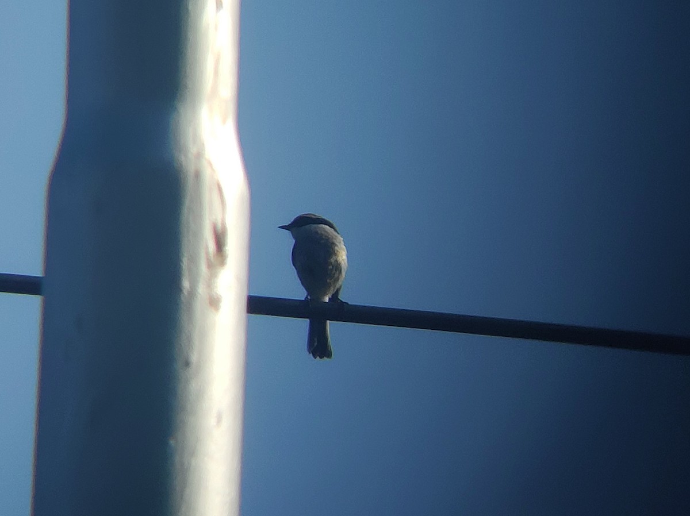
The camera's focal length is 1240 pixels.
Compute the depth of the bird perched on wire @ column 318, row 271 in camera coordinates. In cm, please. 115.2 cm
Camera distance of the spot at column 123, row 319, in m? 0.487 m
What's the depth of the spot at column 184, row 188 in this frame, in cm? 48.8 cm
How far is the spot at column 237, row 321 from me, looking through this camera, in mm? 493 mm
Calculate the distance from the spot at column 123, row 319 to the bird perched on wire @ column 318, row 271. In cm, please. 66.8 cm
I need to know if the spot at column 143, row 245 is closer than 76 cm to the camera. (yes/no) yes
